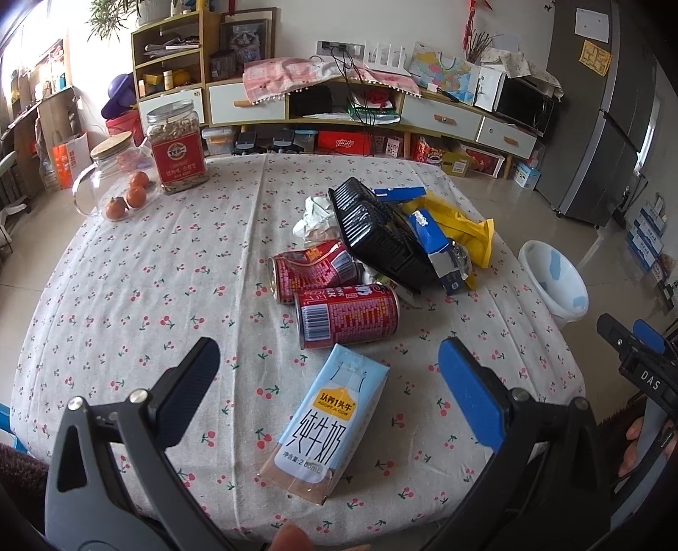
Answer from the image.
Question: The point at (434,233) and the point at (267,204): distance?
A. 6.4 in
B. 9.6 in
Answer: B

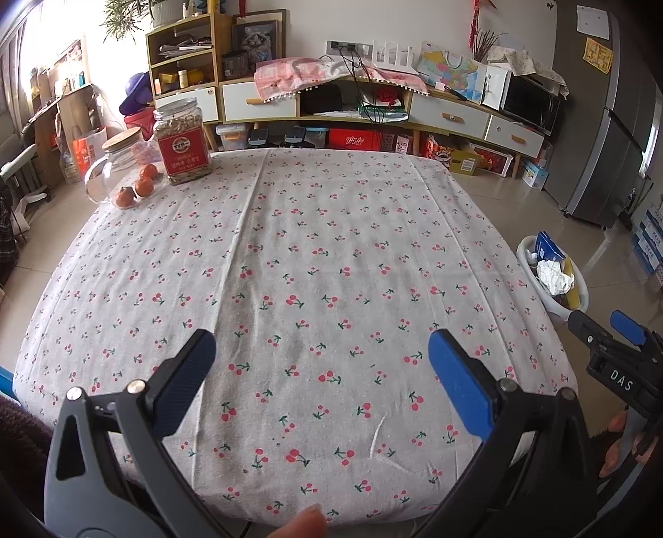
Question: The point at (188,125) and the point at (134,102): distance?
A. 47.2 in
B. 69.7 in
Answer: A

